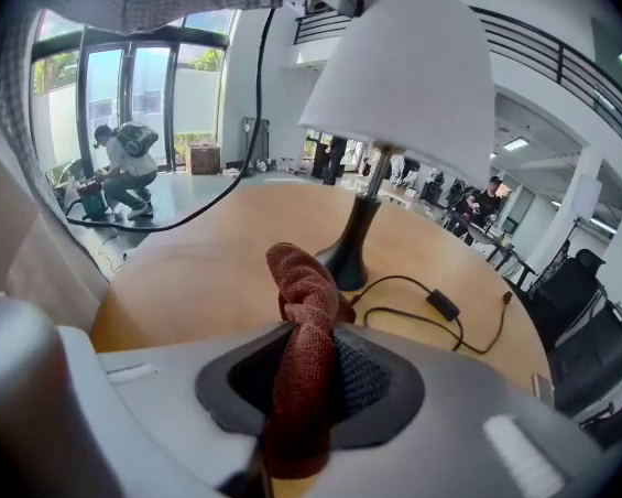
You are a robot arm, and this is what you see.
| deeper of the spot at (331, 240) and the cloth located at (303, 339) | The spot at (331, 240) |
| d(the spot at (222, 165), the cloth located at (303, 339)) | 379.4 cm |
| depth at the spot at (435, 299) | 23.3 cm |
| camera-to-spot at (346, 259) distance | 23.9 cm |
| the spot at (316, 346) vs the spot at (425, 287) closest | The spot at (316, 346) |
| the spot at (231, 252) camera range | 25.5 cm |
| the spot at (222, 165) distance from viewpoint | 293.7 cm |
